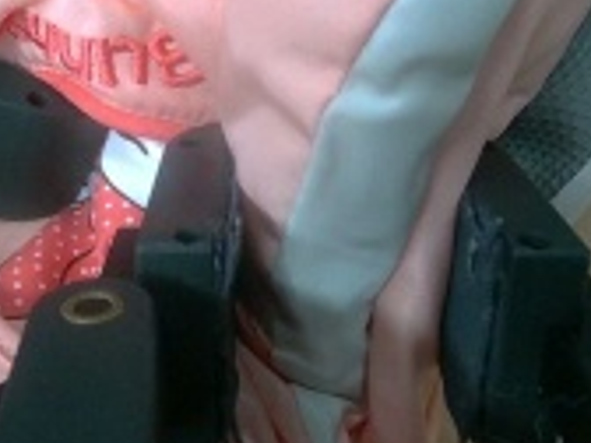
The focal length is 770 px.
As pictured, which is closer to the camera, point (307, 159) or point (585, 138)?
point (307, 159)

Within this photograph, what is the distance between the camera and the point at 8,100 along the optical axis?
8.6 cm

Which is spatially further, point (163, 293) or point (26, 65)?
point (26, 65)

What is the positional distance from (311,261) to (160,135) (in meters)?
0.026

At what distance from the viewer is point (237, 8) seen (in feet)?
0.250

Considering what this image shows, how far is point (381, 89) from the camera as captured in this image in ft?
0.234

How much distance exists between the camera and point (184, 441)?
76mm

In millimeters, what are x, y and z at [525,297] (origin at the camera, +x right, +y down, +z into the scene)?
(22, 7, 75)

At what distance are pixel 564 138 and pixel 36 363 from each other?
0.244 feet

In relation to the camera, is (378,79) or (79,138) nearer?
(378,79)

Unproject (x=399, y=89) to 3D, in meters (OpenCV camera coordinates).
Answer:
(0.010, -0.012, 0.071)

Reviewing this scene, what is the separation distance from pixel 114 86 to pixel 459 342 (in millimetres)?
51

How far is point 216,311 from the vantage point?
0.240 feet

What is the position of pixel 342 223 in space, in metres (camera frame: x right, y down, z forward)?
(0.005, 0.000, 0.080)

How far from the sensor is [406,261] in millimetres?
86

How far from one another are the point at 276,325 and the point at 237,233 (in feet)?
0.041

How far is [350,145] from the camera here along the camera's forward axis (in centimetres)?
7.5

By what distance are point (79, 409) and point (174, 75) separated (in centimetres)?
4.8

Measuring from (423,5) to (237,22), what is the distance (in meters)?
0.020

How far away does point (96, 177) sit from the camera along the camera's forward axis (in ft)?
0.324

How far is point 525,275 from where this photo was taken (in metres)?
0.074
